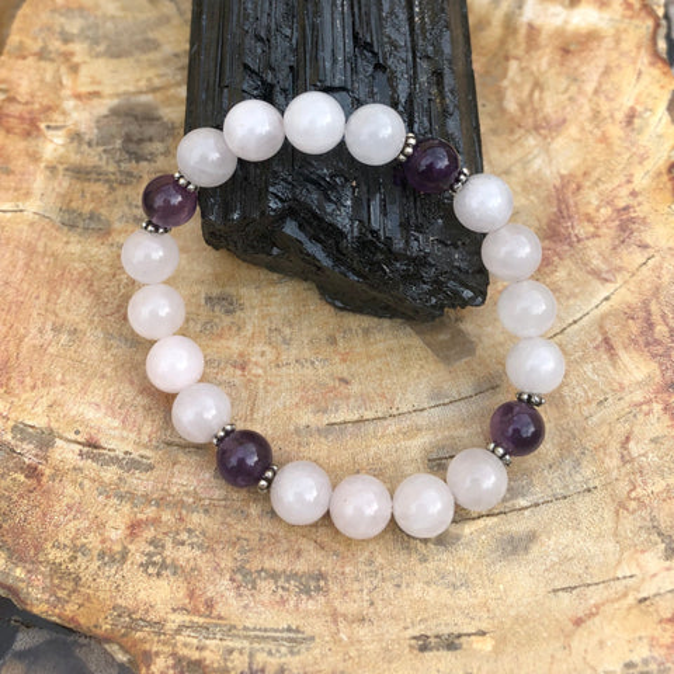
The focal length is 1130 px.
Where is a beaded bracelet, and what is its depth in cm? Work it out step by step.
Position in the image: (215, 407)
Opposite edges: (194, 129), (493, 504)
Size in the image = sqrt((493 - 194)^2 + (504 - 129)^2) = 480 px
Actual size ≈ 6.4 cm
Distance from the camera = focal length * actual size / size in the image = 1130 * 6.4 / 480 = 15.1 cm
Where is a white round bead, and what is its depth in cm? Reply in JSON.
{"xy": [476, 479], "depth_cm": 14.5}
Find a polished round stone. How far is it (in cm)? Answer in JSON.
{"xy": [423, 506], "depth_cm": 14.4}
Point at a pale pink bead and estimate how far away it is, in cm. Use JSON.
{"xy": [360, 506], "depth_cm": 14.5}
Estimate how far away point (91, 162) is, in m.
0.165
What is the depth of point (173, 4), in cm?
18.1
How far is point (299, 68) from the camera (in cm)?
15.5
